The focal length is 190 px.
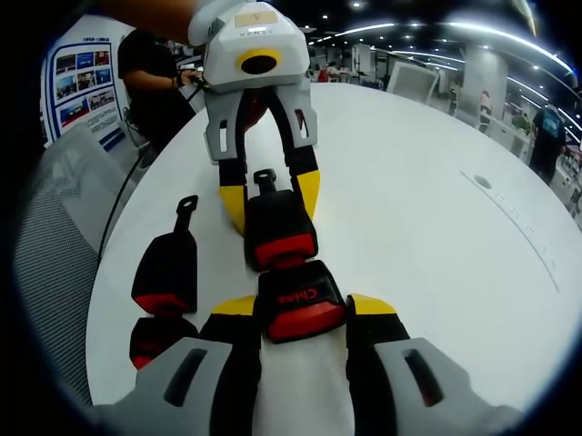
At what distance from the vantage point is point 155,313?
0.101m

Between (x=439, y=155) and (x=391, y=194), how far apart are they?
0.200m

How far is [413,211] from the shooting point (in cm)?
18.0

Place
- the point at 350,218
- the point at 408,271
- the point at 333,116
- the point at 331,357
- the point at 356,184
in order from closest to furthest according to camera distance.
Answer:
the point at 331,357 < the point at 408,271 < the point at 350,218 < the point at 356,184 < the point at 333,116

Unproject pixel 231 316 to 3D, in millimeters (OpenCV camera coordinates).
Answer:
(-32, 50, 80)

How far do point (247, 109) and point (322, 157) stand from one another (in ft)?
0.485

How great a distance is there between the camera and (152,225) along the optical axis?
0.197 m

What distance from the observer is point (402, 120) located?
44.3cm

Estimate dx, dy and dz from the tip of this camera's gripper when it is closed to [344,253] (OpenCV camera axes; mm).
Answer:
(35, -29, 27)

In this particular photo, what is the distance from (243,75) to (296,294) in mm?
149

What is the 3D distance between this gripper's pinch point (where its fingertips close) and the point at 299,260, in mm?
30

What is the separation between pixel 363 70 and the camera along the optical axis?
4143 mm

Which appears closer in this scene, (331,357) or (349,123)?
(331,357)

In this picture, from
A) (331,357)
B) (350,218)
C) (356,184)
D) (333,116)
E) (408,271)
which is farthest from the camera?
(333,116)

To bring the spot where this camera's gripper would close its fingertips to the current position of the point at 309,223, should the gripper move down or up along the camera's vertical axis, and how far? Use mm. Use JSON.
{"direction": "up", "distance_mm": 55}

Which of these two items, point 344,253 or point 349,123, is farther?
point 349,123

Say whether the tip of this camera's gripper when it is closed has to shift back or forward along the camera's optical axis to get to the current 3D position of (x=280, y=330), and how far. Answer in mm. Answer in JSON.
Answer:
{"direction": "back", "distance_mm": 33}

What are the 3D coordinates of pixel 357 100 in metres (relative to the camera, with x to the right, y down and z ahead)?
(0.248, -0.463, 0.654)

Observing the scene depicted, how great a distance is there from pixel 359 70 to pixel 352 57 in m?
0.519

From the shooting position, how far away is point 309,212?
0.568 ft

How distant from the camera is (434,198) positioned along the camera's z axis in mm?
192

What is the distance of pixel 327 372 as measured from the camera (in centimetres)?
8.6

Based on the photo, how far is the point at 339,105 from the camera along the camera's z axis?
0.566m

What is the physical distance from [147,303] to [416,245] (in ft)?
0.749

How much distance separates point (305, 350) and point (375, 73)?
620.8cm

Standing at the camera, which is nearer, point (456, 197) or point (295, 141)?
point (295, 141)

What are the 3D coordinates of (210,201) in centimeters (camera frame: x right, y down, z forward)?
(-10.7, -1.6, 22.0)
